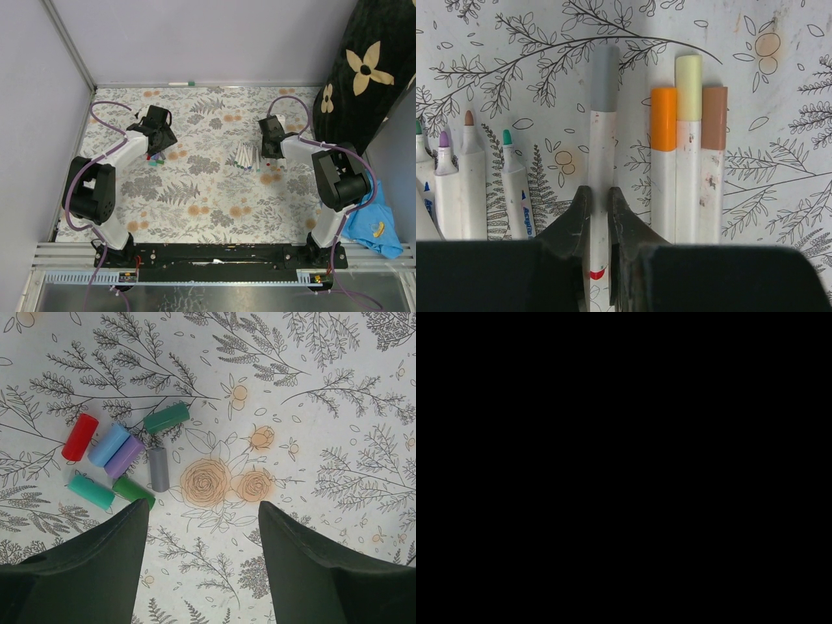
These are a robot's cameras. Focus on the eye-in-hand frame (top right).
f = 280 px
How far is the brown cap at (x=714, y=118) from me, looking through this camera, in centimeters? ~14.1 cm
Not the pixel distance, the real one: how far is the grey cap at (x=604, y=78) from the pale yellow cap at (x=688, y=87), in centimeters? ~4.0 cm
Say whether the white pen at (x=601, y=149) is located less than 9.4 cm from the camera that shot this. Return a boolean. False
